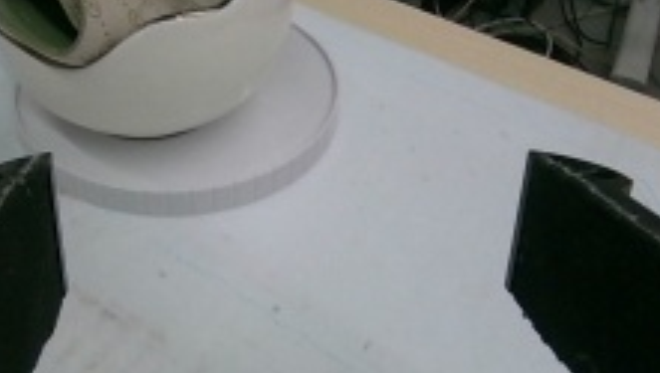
closest to lens, the surface at (x=204, y=273) or the surface at (x=410, y=13) ... surface at (x=204, y=273)
nearer of the surface at (x=16, y=198) and the surface at (x=550, y=174) ... surface at (x=16, y=198)
measured depth of the surface at (x=79, y=138) (inches) ... 11.6
3D dist the surface at (x=204, y=273) to the surface at (x=16, y=198) (inches) ... 7.1
